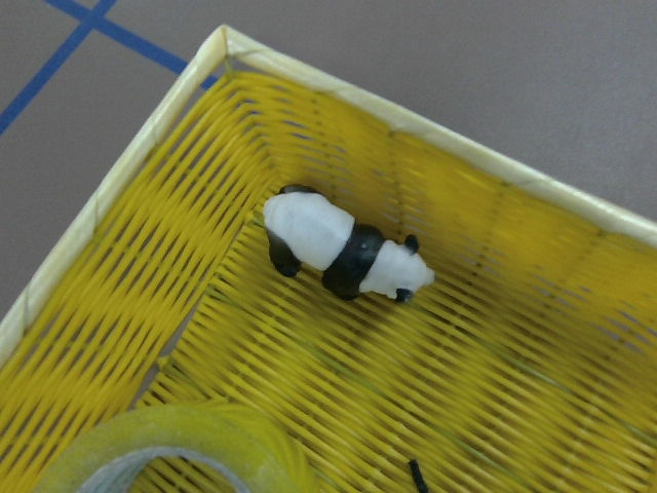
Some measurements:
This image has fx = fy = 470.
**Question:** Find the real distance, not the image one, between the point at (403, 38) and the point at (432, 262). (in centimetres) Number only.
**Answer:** 14.0

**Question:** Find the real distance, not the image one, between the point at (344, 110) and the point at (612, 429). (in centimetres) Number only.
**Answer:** 18.4

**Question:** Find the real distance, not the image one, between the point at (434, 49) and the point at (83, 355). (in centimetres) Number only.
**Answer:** 24.7

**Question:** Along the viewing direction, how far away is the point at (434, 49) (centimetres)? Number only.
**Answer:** 28.0

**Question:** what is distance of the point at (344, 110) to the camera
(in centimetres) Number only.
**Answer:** 20.5

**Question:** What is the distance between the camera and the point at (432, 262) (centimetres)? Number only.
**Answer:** 24.0

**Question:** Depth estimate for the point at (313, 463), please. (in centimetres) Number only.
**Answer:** 22.2

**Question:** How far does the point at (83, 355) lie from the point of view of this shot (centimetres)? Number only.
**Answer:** 20.7

